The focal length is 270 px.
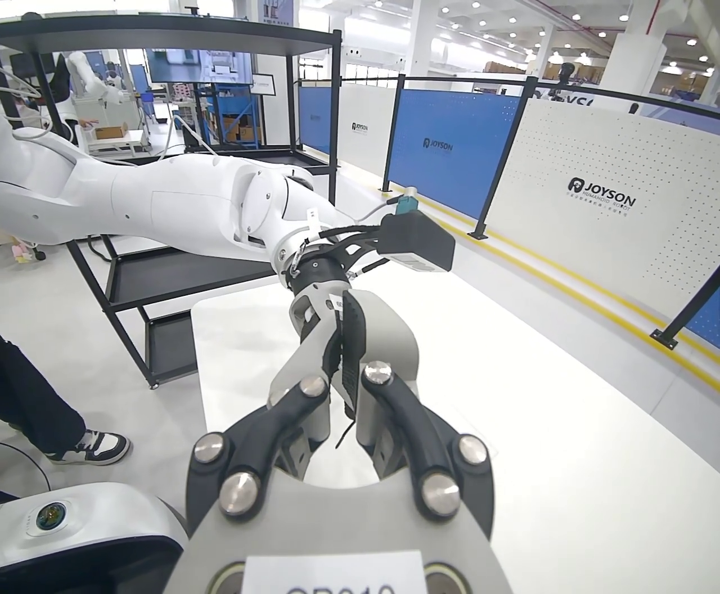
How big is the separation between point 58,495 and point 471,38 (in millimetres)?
6599

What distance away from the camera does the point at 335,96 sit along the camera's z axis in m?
0.74

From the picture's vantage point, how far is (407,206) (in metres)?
0.20

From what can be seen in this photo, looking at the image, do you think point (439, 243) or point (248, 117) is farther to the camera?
point (248, 117)

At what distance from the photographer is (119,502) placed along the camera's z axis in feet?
1.36

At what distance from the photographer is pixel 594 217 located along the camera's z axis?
4.672ft

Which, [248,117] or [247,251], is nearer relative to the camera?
[247,251]

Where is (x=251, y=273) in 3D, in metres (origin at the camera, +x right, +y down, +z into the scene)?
(-0.314, -0.049, 0.874)

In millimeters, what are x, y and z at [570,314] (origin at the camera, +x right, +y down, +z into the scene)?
(1233, 141, 1487)

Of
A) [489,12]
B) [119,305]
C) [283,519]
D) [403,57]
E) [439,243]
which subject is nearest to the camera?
[283,519]

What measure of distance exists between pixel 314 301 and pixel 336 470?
0.689ft

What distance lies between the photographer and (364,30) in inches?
194.73

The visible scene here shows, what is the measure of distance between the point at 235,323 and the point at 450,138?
6.695 ft

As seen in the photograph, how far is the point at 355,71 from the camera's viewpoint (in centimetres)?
530.2

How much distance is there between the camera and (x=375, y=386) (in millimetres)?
82

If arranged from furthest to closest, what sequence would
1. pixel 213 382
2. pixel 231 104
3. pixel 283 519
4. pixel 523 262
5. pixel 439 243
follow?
pixel 231 104, pixel 523 262, pixel 213 382, pixel 439 243, pixel 283 519

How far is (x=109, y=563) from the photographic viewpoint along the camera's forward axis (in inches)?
14.54

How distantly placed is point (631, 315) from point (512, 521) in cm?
179.0

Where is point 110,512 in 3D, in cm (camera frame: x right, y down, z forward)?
(-37.5, 35.0, 39.9)

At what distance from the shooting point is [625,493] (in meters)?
0.29

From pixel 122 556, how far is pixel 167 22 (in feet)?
3.16

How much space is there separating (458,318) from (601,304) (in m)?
1.53
